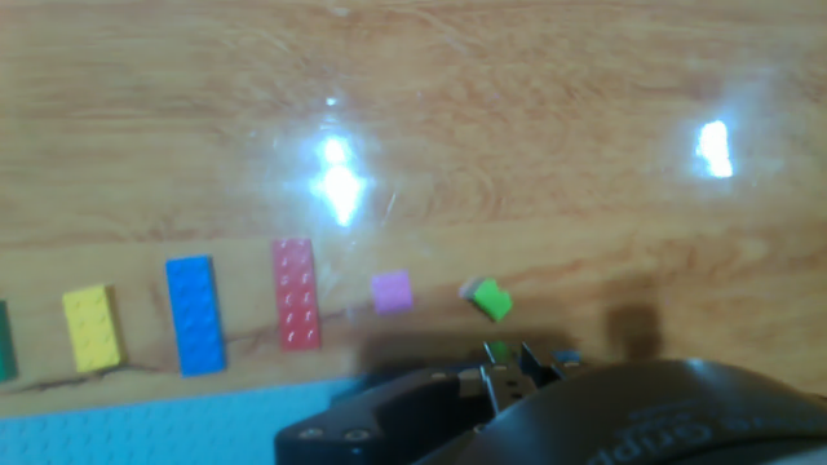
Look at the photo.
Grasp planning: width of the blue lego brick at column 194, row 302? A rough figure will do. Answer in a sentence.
My estimate is 17mm.

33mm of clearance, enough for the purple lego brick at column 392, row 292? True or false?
True.

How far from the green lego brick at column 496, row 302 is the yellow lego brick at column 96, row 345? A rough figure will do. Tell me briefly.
Around 162mm, point to point.

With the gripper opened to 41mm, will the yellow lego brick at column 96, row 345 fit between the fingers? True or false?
True.

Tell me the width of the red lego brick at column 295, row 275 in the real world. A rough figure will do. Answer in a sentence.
I'd estimate 15mm.

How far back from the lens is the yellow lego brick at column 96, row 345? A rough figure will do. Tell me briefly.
232mm from the camera.

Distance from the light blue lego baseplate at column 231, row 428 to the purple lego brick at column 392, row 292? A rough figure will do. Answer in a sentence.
I'd say 87mm.

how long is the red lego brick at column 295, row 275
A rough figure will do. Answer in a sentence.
That's around 45mm.

